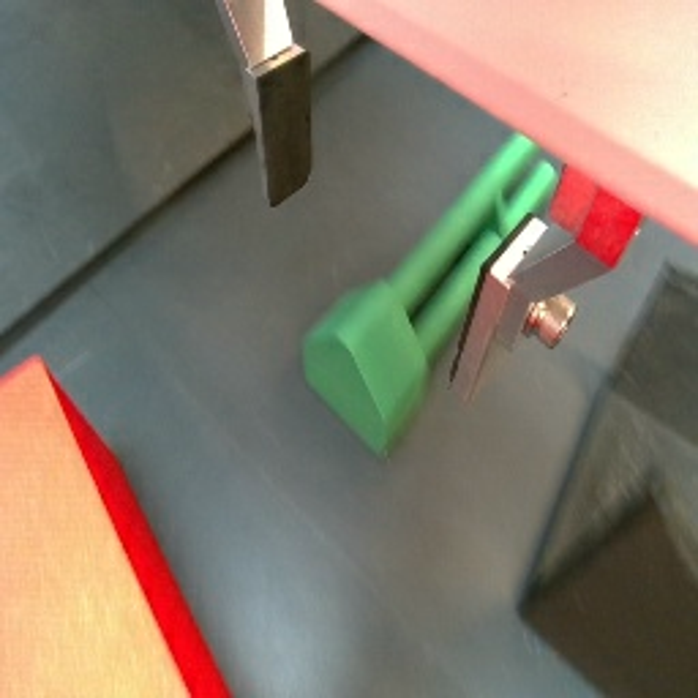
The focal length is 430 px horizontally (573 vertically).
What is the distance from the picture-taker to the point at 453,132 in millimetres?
251

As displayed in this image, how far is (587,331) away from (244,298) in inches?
6.04

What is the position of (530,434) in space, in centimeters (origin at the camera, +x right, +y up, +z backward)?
(7.3, -2.4, -16.4)

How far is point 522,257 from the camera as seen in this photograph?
0.316ft

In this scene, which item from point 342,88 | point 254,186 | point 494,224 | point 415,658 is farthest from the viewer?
point 342,88

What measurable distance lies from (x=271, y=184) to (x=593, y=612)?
0.446 ft

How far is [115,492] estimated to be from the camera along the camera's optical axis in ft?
0.413

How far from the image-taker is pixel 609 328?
0.186 meters

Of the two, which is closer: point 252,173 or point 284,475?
point 284,475

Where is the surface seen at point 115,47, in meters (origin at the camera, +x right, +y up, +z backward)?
(-0.108, 0.110, -0.203)

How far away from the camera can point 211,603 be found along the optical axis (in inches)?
5.48

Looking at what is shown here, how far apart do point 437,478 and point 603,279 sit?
0.114m

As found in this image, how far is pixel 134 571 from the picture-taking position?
9.7cm

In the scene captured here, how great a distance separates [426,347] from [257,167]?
0.434 feet

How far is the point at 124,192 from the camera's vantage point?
0.206m

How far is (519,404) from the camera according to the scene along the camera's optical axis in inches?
6.69

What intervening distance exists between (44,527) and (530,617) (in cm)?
13.5

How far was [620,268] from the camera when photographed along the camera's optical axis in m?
0.201

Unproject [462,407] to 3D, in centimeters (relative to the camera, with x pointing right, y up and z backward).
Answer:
(4.8, -1.7, -17.0)

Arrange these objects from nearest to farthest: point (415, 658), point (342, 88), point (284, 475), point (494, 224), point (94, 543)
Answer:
point (94, 543), point (415, 658), point (284, 475), point (494, 224), point (342, 88)

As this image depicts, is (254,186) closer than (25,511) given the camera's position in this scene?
No

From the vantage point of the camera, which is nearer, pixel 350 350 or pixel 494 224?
pixel 350 350

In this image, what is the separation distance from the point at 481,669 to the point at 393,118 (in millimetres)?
220
